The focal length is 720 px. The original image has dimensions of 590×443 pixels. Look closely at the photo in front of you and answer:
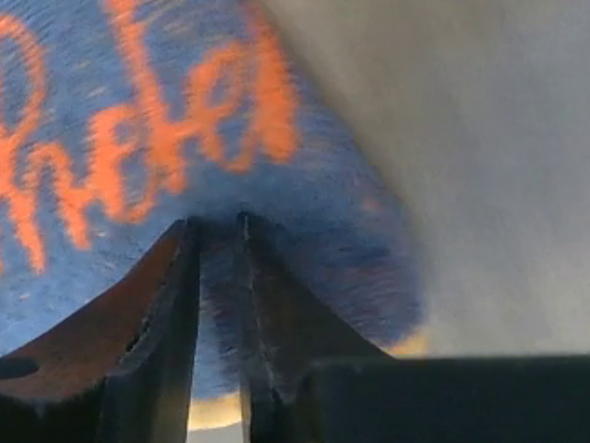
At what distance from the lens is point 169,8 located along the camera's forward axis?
12.4 cm

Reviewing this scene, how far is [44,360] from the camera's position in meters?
0.077

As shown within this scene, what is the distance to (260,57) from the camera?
0.420ft

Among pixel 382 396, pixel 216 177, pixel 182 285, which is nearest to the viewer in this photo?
pixel 382 396

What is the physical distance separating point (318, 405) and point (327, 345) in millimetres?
50

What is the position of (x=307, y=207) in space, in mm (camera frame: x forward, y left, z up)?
(143, -2, 3)

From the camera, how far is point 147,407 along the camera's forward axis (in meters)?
0.082

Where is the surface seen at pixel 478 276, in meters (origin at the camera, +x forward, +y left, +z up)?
(0.155, -0.038, -0.011)

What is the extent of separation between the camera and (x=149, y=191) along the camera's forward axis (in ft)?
0.473

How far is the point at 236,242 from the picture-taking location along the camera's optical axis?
14.8 cm

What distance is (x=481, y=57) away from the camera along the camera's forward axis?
0.126 meters

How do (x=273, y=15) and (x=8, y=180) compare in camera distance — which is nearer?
(x=273, y=15)

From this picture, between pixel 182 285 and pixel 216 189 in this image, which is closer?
pixel 182 285

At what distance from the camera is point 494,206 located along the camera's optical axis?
0.144 m

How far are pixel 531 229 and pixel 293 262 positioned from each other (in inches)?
1.87

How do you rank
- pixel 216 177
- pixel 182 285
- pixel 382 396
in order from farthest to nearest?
pixel 216 177 → pixel 182 285 → pixel 382 396

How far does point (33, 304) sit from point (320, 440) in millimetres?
146

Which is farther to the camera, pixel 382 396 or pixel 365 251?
pixel 365 251

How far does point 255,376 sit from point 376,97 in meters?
0.073

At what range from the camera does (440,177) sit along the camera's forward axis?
14.2 centimetres

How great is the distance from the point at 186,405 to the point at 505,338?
0.074m

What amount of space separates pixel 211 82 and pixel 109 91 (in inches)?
0.79

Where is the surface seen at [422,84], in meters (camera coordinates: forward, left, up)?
(0.130, -0.023, 0.025)
